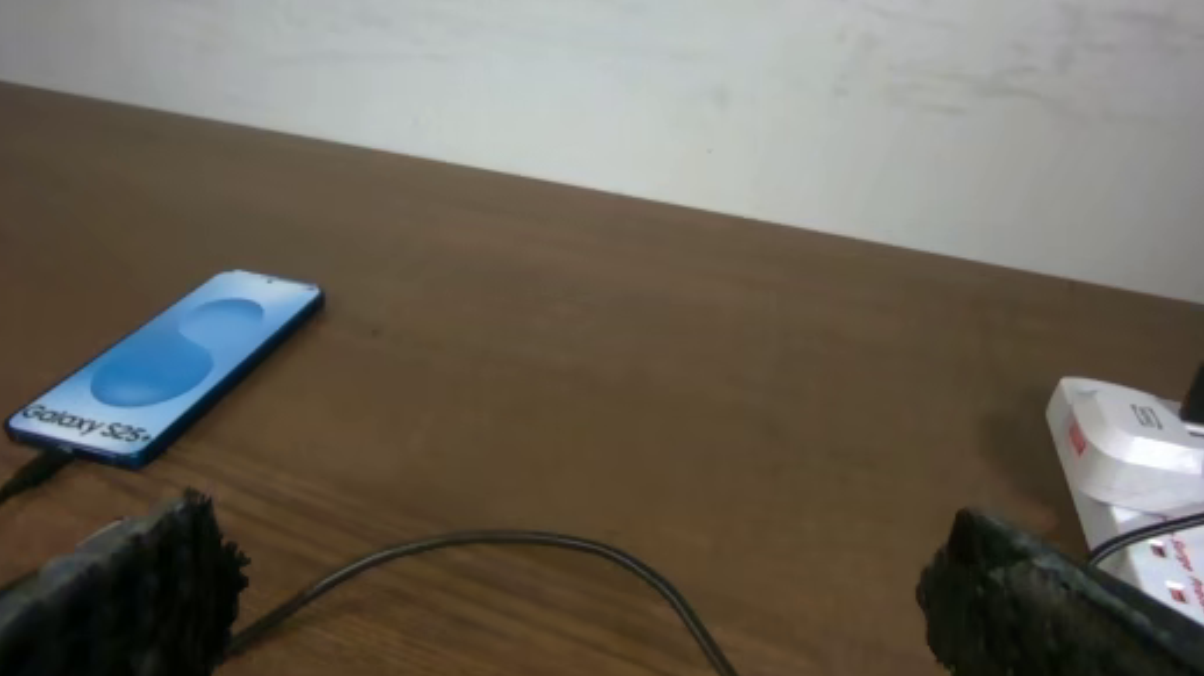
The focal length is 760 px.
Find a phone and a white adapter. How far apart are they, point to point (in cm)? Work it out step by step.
Phone: at (126, 403), depth: about 35.9 cm
White adapter: at (1156, 470), depth: about 30.9 cm
Difference in the image plane: about 45.7 cm
Depth difference = 35.9 - 30.9 = 5.0 cm
Total distance = sqrt(difference in the image plane^2 + depth difference^2) = sqrt(45.7^2 + 5.0^2) = 46.0 cm
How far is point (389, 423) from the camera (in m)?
0.373
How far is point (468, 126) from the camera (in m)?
0.668
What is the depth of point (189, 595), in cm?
8.5
